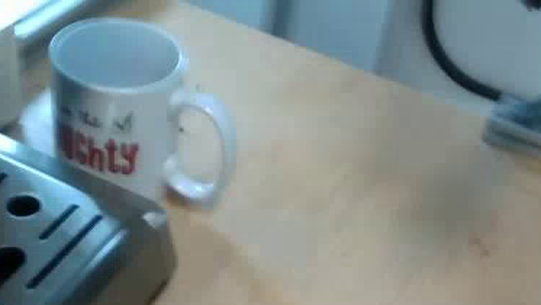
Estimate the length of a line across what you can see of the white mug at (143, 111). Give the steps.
True size ~ 10.4 cm
Edges: (52, 111), (224, 111)
Size in the image = 224 - 52 = 172 px
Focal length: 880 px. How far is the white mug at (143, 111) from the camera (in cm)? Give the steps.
Depth = focal length * true size / size in the image = 880 * 10.4 / 172 = 53.2 cm
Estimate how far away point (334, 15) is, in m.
1.36
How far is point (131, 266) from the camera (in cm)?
47.1
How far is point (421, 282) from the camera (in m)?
0.56
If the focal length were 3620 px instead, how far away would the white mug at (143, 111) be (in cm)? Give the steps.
Depth = focal length * true size / size in the image = 3620 * 10.4 / 172 = 218.9 cm
